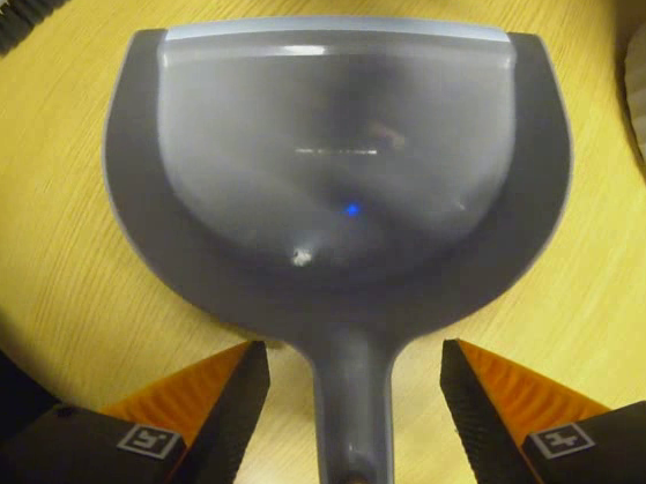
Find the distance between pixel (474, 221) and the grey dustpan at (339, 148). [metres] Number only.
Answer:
0.071
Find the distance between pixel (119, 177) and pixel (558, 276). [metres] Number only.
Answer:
0.224
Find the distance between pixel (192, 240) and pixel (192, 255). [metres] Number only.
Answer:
0.008
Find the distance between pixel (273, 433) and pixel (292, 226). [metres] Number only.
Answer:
0.131
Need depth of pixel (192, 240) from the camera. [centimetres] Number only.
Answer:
15.4
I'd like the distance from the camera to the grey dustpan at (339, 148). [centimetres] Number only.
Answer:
15.6
